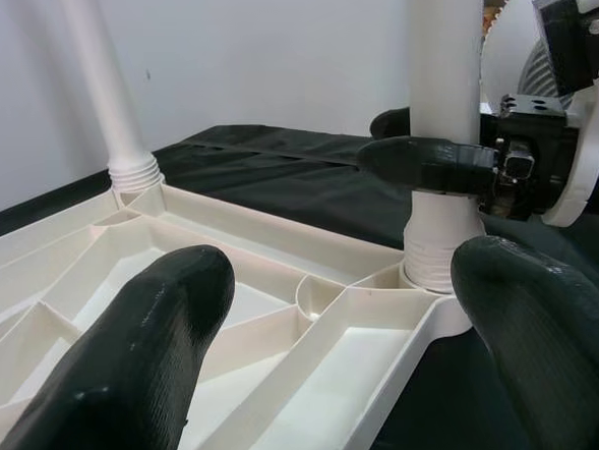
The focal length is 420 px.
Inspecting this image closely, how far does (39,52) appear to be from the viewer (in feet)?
1.521

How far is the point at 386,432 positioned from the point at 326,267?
14.2 centimetres

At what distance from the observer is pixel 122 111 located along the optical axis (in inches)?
15.31

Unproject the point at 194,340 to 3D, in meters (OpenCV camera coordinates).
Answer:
(-0.020, 0.023, 0.080)

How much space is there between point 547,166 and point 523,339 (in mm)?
154

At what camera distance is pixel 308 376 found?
0.238 meters

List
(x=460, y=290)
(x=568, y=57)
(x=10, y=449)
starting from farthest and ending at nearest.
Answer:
(x=568, y=57), (x=460, y=290), (x=10, y=449)

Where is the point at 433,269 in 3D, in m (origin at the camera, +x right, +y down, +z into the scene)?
(0.082, 0.027, 0.245)

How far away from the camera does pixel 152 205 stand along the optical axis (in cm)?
41.7

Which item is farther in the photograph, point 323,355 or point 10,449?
point 323,355

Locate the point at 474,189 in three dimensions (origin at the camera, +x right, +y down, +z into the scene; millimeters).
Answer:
(87, -17, 199)

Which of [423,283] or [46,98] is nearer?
[423,283]

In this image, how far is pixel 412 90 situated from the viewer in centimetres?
21.4

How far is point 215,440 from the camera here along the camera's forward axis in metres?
0.195

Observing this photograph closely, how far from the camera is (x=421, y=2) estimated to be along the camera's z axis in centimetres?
19.3

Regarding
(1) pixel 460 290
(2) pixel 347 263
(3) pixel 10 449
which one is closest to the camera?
(3) pixel 10 449

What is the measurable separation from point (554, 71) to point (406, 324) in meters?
0.158

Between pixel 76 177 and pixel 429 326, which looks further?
pixel 76 177

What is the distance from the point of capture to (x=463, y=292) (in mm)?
97

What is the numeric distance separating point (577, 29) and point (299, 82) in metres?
0.720

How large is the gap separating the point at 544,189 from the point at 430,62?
8.5 cm

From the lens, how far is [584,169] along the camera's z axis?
7.19 inches

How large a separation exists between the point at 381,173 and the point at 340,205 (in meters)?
0.230
